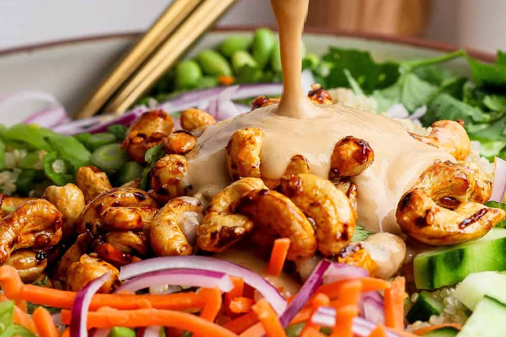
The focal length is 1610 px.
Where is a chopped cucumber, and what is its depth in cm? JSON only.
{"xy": [466, 260], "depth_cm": 43.9}
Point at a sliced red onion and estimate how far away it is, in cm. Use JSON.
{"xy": [211, 267], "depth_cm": 42.9}
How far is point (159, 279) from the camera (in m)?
0.43
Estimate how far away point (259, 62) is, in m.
0.65
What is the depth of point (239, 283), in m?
0.42
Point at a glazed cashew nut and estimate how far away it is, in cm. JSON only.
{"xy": [448, 206], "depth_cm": 45.4}
